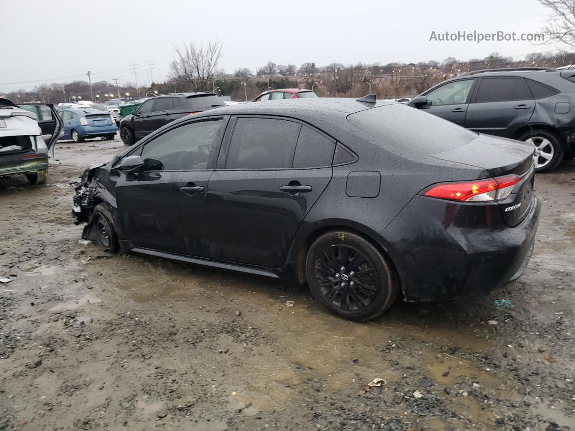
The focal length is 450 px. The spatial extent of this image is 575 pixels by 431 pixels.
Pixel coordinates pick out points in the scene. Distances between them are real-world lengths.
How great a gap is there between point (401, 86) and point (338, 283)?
38.0 meters

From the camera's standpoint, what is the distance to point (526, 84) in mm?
7602

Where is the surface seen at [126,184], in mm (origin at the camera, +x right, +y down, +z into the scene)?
(-1627, -312, 4551)

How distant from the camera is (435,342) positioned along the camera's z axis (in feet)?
10.2

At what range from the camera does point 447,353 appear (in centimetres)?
297

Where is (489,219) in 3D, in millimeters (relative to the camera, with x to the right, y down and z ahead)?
(1286, 27, 2861)

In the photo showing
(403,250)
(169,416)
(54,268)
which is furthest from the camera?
(54,268)

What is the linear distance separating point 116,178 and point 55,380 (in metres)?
2.33

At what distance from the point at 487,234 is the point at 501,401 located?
0.99 metres

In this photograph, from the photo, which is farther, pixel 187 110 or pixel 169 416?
pixel 187 110

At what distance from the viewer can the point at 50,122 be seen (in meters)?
9.81

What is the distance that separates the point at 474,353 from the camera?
2.95 meters

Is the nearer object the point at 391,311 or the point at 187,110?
the point at 391,311

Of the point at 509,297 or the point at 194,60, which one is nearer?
the point at 509,297

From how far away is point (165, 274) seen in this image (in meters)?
4.56

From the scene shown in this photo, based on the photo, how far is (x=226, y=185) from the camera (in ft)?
12.3

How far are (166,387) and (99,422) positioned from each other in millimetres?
419

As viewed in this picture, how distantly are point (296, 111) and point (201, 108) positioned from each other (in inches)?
394

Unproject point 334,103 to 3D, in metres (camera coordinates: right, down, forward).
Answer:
(0.41, -0.95, 3.84)

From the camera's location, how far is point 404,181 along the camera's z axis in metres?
3.00

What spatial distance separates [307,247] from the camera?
11.4ft

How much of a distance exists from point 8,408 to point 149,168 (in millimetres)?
2384

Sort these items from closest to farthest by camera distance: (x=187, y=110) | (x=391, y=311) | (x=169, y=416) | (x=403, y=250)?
(x=169, y=416) → (x=403, y=250) → (x=391, y=311) → (x=187, y=110)
